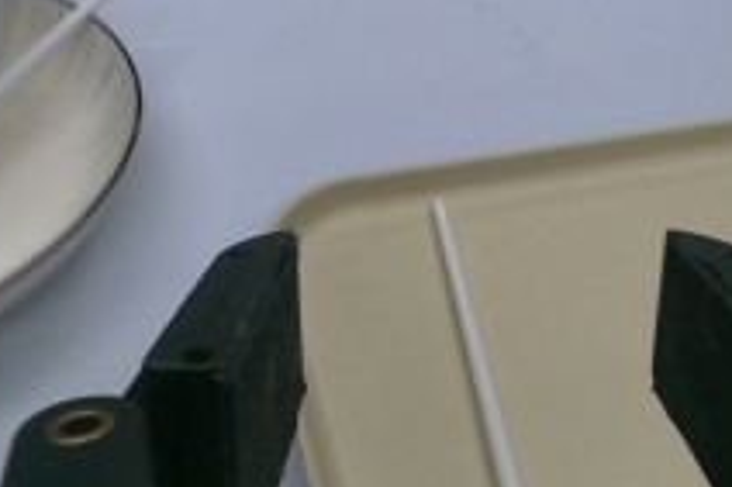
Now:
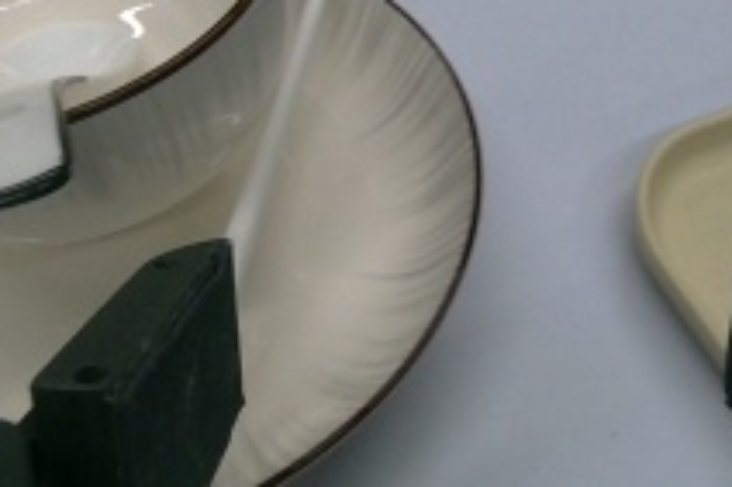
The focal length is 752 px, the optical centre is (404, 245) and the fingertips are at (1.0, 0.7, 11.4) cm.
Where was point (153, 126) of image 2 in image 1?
out of view
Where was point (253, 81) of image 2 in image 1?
out of view
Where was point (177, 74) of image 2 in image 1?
out of view
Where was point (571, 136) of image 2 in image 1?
[265, 177]
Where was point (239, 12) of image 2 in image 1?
out of view
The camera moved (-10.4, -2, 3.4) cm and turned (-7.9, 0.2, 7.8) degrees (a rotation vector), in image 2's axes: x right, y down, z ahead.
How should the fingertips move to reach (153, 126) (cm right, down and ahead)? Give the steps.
Same point in image 1: out of view, so can't triangulate
Depth ~ 14.0 cm
Right of the camera = (x - centre x) * depth / focal length = (153 - 404) * 14.0 / 752 = -4.7 cm
Down from the camera = (y - centre y) * depth / focal length = (126 - 245) * 14.0 / 752 = -2.2 cm
From the fingertips = (right, down, depth) - fingertips = (-4.7, -2.2, 14.0) - (1.0, 0.7, 11.4) = (-5.7, -2.9, 2.6) cm
Is that point where the fingertips would close? no
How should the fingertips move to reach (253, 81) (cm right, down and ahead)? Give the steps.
Same point in image 1: out of view, so can't triangulate
Depth ~ 15.9 cm
Right of the camera = (x - centre x) * depth / focal length = (253 - 404) * 15.9 / 752 = -3.2 cm
Down from the camera = (y - centre y) * depth / focal length = (81 - 245) * 15.9 / 752 = -3.5 cm
From the fingertips = (right, down, depth) - fingertips = (-3.2, -3.5, 15.9) - (1.0, 0.7, 11.4) = (-4.2, -4.2, 4.5) cm
Is that point where the fingertips would close? no
